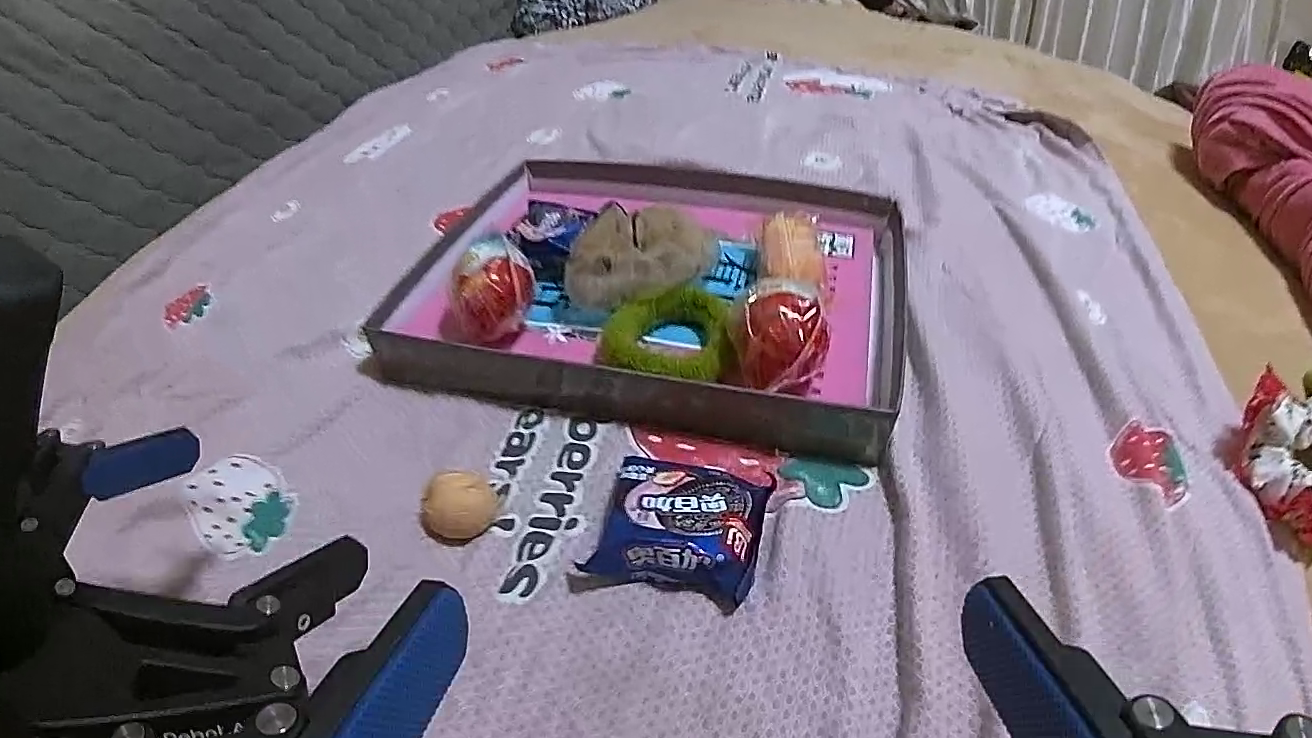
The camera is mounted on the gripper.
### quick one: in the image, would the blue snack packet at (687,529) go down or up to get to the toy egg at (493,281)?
up

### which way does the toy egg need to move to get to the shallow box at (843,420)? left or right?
right

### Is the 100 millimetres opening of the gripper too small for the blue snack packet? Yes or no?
no

